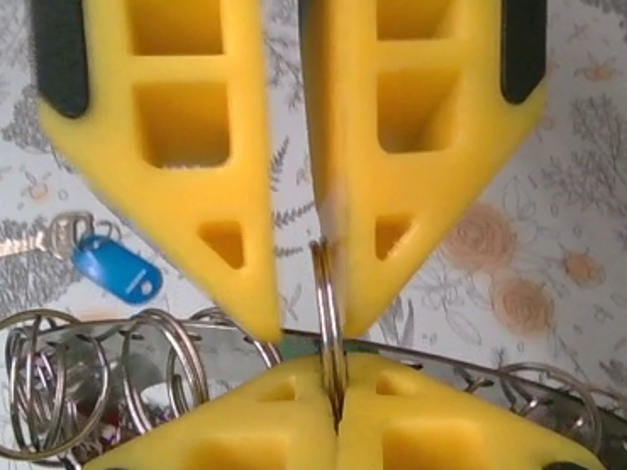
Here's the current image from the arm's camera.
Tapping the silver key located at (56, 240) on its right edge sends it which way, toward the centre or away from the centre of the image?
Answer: Away from the centre
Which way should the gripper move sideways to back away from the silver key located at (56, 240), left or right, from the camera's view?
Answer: Right
